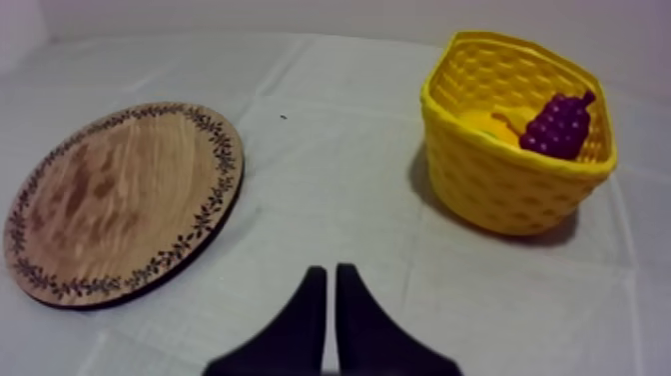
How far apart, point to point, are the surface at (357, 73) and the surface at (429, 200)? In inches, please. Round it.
10

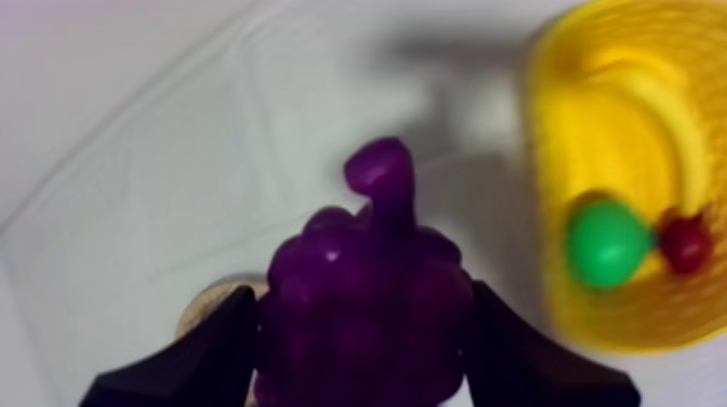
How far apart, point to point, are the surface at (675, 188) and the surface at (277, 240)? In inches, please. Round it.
14

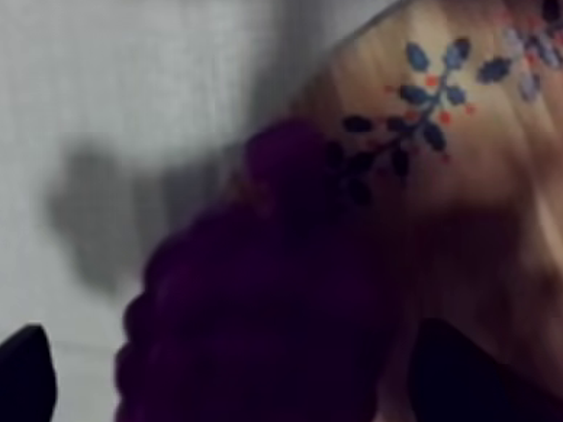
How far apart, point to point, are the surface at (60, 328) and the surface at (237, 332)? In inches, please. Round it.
5

